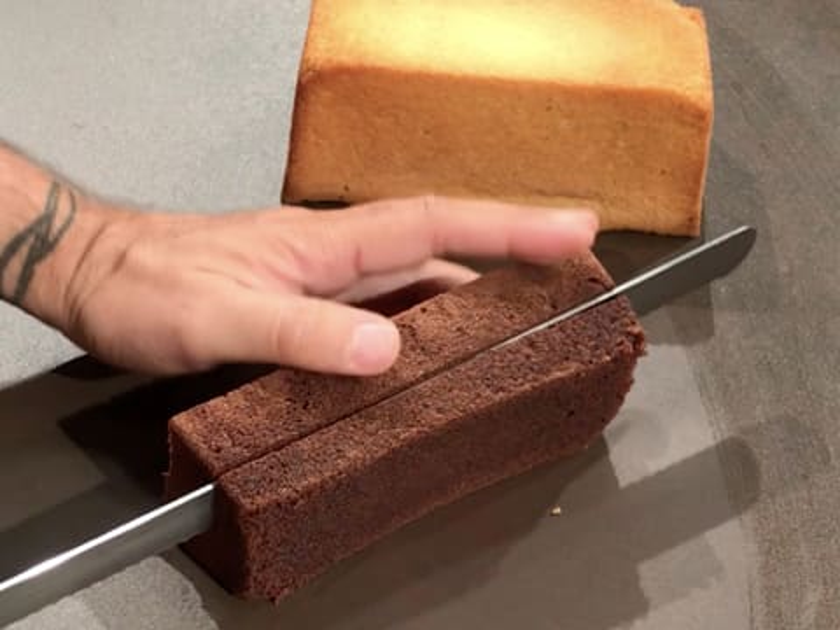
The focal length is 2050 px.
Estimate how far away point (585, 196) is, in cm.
70.7
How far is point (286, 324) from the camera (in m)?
0.584
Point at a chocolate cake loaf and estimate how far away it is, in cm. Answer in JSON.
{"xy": [427, 436], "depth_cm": 59.3}
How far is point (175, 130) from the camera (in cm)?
73.8
